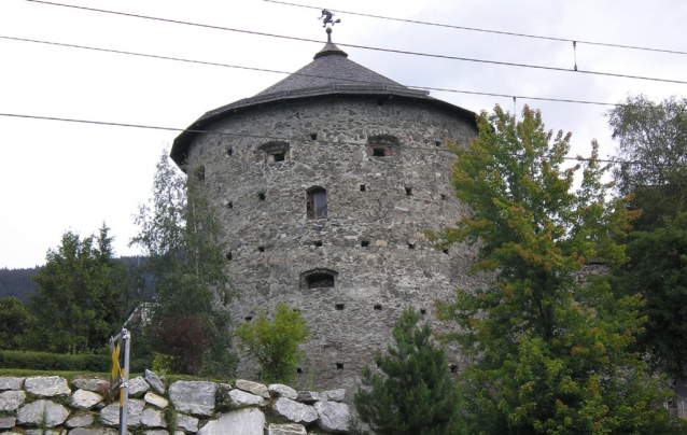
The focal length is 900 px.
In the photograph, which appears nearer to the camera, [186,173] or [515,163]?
[515,163]

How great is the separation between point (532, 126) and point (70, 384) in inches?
454

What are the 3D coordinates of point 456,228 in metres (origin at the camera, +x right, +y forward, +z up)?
(2.78, 22.14, -0.28)

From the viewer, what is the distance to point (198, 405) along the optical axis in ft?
52.1

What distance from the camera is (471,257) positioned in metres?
23.5

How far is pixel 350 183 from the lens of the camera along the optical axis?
898 inches

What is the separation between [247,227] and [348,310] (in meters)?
3.62

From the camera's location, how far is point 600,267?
80.3 feet

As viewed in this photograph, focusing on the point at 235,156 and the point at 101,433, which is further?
the point at 235,156

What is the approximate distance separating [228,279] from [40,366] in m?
7.19

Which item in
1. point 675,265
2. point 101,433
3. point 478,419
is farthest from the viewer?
point 675,265

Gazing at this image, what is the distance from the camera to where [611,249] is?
19.1m

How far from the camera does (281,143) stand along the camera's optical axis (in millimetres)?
23469

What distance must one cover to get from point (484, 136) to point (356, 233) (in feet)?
13.2

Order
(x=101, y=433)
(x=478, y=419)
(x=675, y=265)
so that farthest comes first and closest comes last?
(x=675, y=265) > (x=478, y=419) > (x=101, y=433)

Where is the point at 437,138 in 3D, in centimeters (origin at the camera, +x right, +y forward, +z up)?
(251, 2391, 211)

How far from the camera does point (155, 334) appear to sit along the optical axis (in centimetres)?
1891

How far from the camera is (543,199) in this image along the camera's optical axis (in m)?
19.4

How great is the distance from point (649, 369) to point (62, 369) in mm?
13377

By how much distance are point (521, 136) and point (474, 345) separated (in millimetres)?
5352

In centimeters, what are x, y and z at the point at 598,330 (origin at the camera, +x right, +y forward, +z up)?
(498, 1753, -220)

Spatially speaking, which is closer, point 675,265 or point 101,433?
point 101,433

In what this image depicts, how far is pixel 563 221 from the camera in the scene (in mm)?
19484
